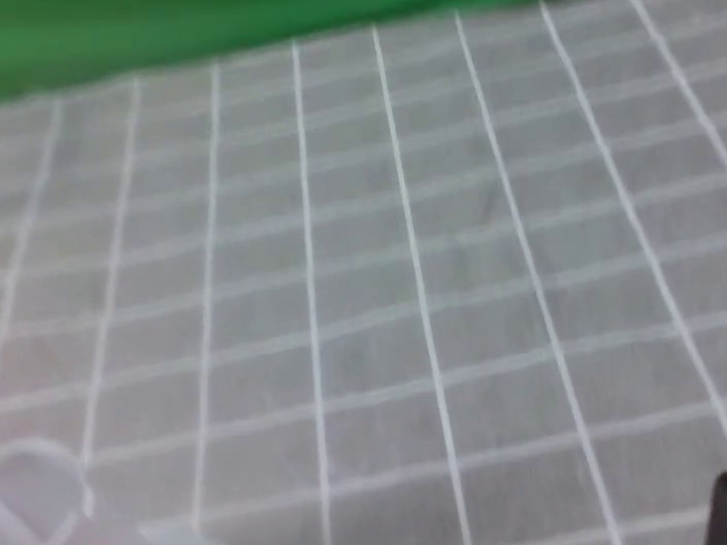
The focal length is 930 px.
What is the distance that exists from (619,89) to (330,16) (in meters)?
0.183

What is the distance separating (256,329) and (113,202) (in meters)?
0.133

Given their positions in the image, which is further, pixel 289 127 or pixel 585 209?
pixel 289 127

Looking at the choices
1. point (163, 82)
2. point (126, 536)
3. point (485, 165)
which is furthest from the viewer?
point (163, 82)

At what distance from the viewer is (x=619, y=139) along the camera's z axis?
0.433m

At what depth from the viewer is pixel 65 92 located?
0.579 m

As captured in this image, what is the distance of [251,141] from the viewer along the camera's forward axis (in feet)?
1.643

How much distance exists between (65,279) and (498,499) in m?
0.245

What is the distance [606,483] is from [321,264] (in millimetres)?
169

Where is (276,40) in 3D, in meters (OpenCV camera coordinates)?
(-0.051, -0.137, 0.562)

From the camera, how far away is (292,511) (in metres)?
0.335

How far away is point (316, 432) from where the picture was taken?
1.173 ft

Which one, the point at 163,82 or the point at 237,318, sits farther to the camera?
the point at 163,82

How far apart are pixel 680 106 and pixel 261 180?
208 mm

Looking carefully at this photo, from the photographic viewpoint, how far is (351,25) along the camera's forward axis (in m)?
0.556

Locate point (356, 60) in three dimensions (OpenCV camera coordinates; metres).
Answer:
(-0.004, -0.120, 0.532)

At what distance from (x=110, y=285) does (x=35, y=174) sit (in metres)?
0.115

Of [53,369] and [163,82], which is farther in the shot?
[163,82]

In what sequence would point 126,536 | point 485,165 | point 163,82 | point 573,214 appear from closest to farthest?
1. point 126,536
2. point 573,214
3. point 485,165
4. point 163,82

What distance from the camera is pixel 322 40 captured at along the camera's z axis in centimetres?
55.4

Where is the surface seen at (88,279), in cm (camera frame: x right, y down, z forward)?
(-12.9, 0.4, 45.3)

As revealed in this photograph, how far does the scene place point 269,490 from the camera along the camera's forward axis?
0.344m

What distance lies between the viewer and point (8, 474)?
10.72 inches
